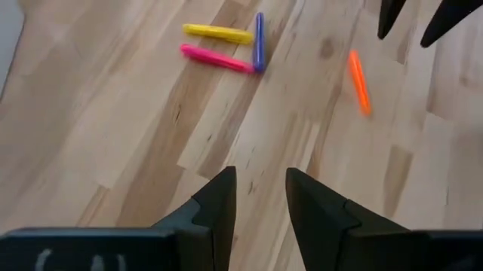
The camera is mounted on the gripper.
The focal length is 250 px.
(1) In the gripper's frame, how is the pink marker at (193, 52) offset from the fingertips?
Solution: 6.9 centimetres left, 5.2 centimetres up, 20.4 centimetres forward
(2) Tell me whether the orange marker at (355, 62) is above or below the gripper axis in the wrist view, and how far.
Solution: 3.9 centimetres up
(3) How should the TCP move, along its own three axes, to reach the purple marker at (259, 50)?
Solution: 0.9 centimetres right, 5.5 centimetres up, 22.6 centimetres forward
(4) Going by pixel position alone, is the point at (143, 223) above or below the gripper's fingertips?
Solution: Below
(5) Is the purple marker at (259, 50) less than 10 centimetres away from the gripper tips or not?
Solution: No
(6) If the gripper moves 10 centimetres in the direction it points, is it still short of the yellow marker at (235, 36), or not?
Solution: Yes
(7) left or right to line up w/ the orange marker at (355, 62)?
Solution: Right
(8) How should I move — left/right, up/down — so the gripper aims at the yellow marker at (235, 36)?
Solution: 2.0 centimetres left, 7.0 centimetres up
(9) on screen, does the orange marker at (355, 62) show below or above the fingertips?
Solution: Above
